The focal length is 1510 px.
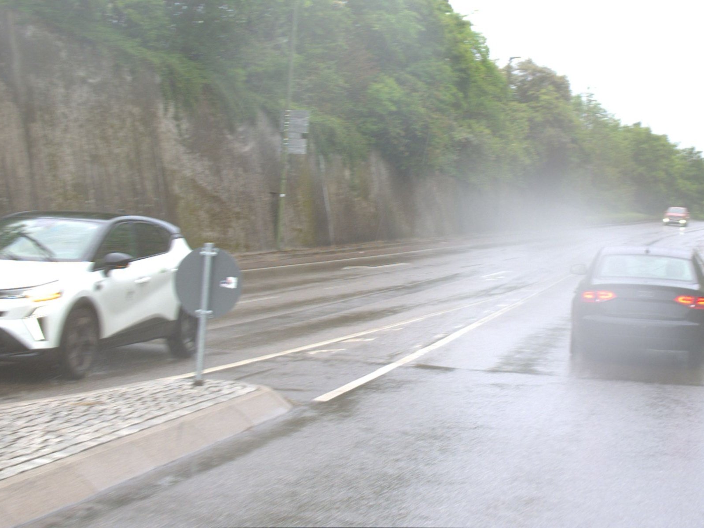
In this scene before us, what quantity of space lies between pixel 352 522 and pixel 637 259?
10184 millimetres

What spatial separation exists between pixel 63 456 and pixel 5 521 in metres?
1.30

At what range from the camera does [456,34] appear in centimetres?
5594

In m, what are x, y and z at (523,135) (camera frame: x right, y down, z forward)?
(7.40, -5.48, 65.02)

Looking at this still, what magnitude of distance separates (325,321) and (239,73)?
19808 mm

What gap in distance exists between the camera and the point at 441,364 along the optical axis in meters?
16.2

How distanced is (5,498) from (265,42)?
1433 inches

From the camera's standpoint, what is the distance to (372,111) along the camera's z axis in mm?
51308

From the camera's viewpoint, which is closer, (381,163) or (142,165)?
(142,165)

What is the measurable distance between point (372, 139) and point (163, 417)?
126ft

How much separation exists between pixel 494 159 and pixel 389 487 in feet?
181

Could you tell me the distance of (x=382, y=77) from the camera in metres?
49.9

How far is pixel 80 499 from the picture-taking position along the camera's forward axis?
26.7 feet

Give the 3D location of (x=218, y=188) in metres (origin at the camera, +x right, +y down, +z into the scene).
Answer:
(-3.22, -1.81, 36.12)

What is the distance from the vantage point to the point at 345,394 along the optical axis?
13423 mm

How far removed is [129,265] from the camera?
1482 centimetres

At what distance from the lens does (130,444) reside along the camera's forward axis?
9281 millimetres

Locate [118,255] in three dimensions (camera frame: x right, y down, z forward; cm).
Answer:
(-231, -9, 1485)

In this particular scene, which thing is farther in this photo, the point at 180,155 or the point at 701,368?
the point at 180,155

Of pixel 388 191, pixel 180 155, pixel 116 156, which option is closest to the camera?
pixel 116 156

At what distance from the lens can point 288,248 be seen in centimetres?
3935

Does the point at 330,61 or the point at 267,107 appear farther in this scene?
the point at 330,61

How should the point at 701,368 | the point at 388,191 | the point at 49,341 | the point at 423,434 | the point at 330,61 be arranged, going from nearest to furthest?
the point at 423,434, the point at 49,341, the point at 701,368, the point at 330,61, the point at 388,191
